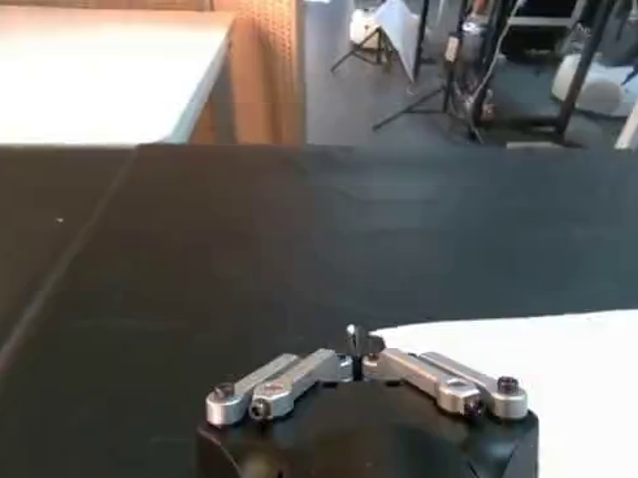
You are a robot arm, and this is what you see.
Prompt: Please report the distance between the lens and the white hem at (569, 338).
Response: It's roughly 232 millimeters from the lens.

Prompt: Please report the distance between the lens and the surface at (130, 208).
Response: It's roughly 325 millimeters from the lens.

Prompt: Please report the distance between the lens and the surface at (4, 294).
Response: It's roughly 257 millimeters from the lens.

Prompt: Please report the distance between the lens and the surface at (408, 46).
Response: It's roughly 3079 millimeters from the lens.

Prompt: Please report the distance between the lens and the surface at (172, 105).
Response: It's roughly 484 millimeters from the lens.

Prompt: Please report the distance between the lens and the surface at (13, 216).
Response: It's roughly 315 millimeters from the lens.

